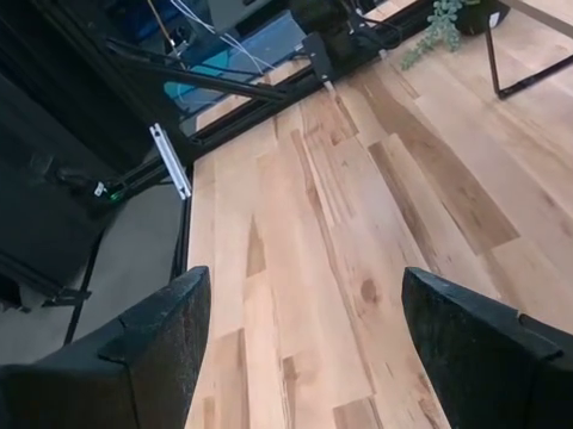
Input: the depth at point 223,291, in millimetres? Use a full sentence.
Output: The distance from the camera to point 223,291 is 515mm.
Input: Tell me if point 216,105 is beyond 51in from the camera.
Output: nope
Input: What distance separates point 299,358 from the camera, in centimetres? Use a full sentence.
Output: The range from the camera to point 299,358 is 40.3cm.
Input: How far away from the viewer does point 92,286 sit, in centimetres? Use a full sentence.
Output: From where the picture was taken, point 92,286 is about 224.6cm away.
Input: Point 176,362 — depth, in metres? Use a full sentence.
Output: The camera sees point 176,362 at a depth of 0.078m.
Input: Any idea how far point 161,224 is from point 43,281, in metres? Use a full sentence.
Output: In the real scene, point 161,224 and point 43,281 are separated by 0.769m, point to point.
